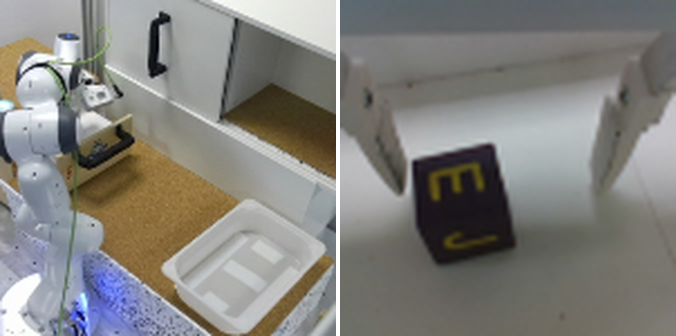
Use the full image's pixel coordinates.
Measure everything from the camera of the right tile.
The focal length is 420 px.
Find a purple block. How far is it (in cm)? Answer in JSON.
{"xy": [466, 206], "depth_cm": 15.0}
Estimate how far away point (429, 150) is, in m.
0.209
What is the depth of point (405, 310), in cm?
16.4
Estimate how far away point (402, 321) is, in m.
0.161
